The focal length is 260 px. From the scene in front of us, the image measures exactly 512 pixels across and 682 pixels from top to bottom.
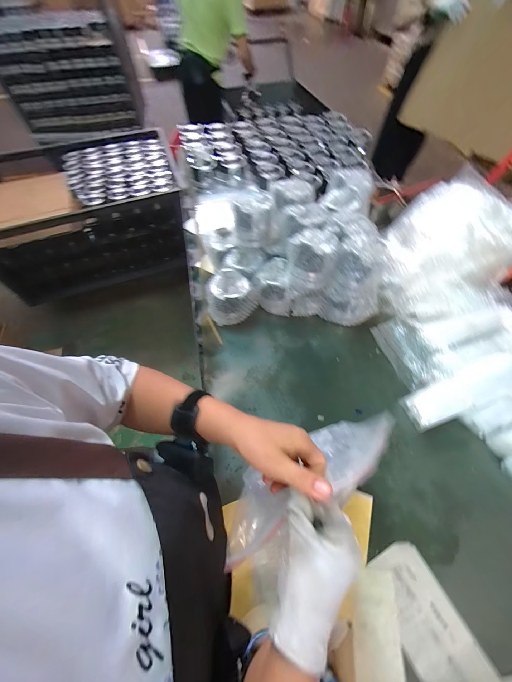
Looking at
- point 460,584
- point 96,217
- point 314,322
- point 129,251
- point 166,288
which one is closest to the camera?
point 460,584

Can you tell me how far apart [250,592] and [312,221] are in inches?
30.14

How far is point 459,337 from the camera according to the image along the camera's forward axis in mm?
646

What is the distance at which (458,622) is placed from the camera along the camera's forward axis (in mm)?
421

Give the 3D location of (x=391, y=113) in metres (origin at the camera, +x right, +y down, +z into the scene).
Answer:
(0.877, -1.479, 1.701)

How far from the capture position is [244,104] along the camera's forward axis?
6.355 ft

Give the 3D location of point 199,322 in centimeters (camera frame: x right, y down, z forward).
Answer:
(-15.7, -5.2, 73.6)

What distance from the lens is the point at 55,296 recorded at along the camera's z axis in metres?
1.598

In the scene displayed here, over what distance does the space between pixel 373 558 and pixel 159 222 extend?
162.9cm

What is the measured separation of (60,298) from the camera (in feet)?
5.309

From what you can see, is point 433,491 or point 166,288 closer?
point 433,491

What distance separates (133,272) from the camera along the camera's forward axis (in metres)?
1.661

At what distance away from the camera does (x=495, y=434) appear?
1.798 ft

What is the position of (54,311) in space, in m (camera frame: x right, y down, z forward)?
(-1.262, -0.187, 1.640)

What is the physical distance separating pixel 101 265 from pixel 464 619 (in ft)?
6.359

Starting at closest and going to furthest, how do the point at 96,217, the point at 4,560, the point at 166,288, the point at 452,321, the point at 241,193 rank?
the point at 4,560 < the point at 452,321 < the point at 241,193 < the point at 96,217 < the point at 166,288

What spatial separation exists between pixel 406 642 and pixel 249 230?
2.847 feet

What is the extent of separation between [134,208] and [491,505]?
1711 mm

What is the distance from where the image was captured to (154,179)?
4.644 ft

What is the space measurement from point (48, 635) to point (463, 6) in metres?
2.484

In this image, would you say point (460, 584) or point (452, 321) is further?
point (452, 321)

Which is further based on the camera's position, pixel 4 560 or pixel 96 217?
pixel 96 217

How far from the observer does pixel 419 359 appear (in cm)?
65.0
